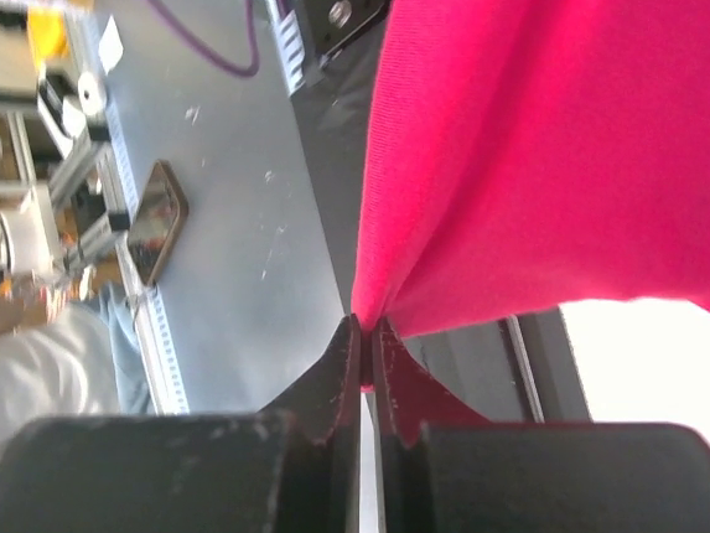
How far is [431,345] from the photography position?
1.048ft

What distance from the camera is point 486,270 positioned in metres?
0.173

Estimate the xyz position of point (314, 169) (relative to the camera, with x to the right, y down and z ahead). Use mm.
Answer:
(-30, -74, 369)

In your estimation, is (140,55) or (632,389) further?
(140,55)

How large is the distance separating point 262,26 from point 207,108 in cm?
11.1

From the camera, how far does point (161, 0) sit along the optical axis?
504mm

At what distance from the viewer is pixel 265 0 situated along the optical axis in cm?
38.7

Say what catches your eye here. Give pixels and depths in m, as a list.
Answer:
- pink cloth [568, 139]: 0.173 m

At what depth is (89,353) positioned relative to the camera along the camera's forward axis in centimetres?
78.0

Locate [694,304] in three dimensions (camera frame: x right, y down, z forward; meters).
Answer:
(0.155, 0.017, 0.214)

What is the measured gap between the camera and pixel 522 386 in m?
0.281

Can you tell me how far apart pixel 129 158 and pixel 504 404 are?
0.557m

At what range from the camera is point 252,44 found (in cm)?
40.8

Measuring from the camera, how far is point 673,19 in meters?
0.164

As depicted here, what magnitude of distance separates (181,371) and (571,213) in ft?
1.764

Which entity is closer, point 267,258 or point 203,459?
point 203,459

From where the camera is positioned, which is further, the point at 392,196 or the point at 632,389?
the point at 632,389

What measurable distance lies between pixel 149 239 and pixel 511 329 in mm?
482
